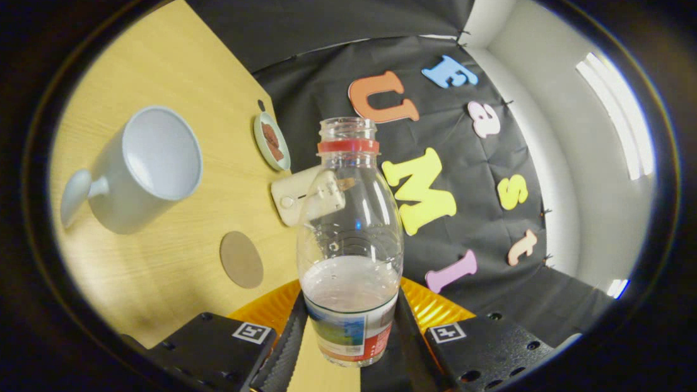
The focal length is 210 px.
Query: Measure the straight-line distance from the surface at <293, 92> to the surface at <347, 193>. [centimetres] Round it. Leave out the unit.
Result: 97
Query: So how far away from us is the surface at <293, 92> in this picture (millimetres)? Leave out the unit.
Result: 842
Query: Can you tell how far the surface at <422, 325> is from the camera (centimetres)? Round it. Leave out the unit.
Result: 8
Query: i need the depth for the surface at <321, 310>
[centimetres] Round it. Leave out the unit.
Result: 10
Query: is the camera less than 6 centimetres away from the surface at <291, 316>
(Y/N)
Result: N
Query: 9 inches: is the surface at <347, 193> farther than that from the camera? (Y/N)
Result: N
